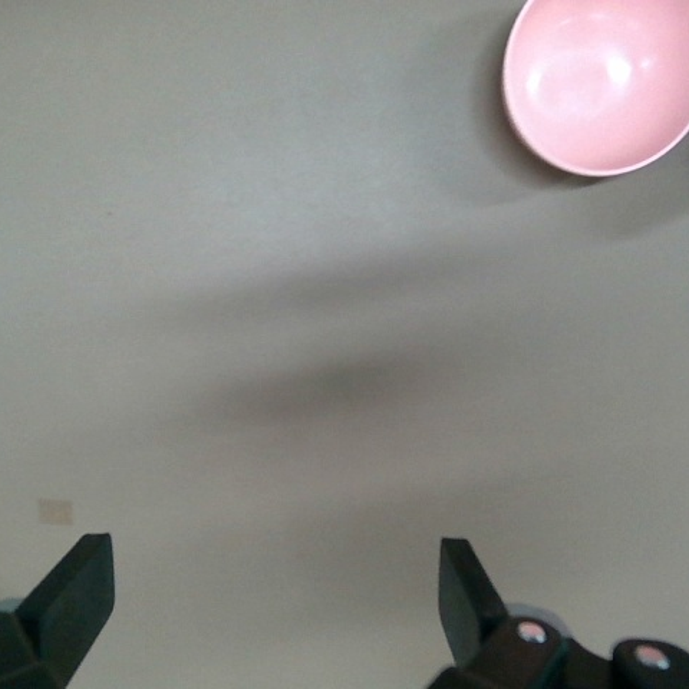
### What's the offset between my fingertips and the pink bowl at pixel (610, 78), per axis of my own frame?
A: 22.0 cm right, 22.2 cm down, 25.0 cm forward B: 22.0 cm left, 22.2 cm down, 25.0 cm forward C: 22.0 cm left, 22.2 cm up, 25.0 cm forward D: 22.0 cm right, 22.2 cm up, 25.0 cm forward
D

